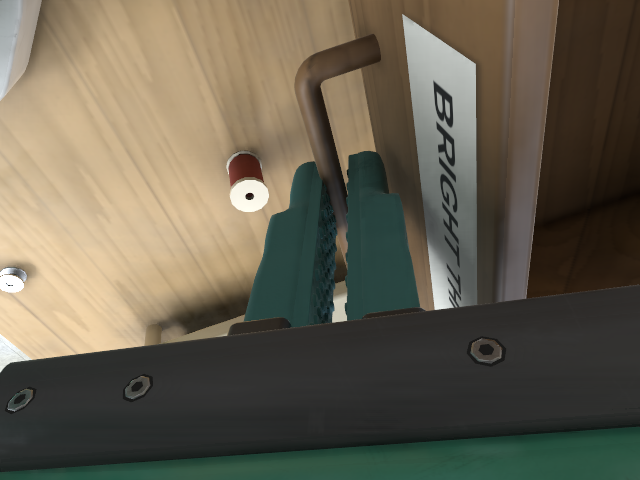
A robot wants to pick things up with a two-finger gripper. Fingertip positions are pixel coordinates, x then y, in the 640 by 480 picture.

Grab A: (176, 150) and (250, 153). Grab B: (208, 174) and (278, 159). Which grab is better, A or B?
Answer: B

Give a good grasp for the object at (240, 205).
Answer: [[214, 180], [276, 170]]

